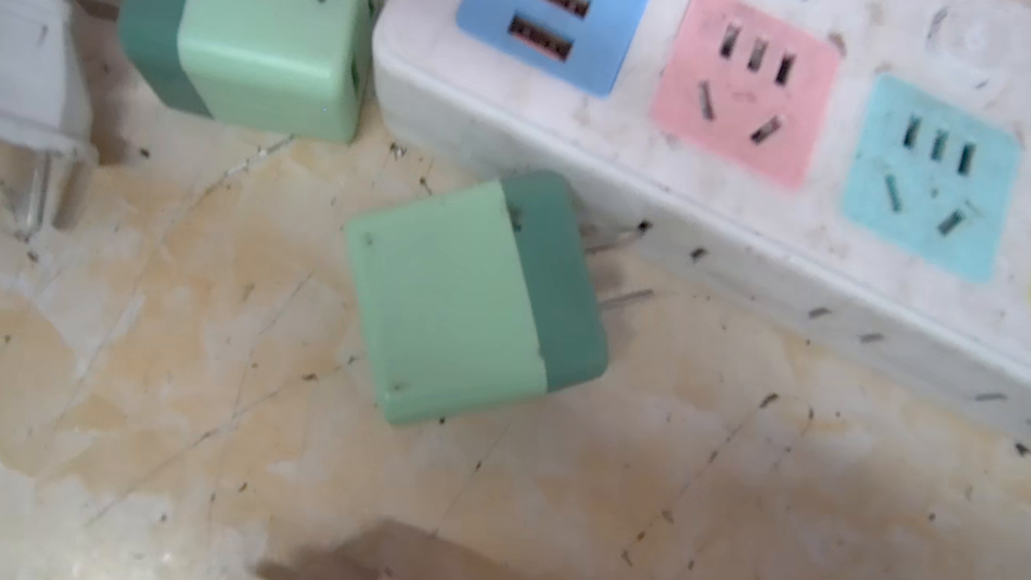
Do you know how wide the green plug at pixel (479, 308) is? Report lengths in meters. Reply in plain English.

The green plug at pixel (479, 308) is approximately 0.044 m in width.

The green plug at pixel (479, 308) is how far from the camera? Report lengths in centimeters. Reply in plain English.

Relative to the camera, the green plug at pixel (479, 308) sits at a depth of 10.1 cm.

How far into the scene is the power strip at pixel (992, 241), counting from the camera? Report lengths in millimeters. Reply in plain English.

The depth of the power strip at pixel (992, 241) is 109 mm.

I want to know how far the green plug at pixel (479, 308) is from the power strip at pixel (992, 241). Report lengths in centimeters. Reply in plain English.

The distance separating the green plug at pixel (479, 308) and the power strip at pixel (992, 241) is roughly 10.5 cm.

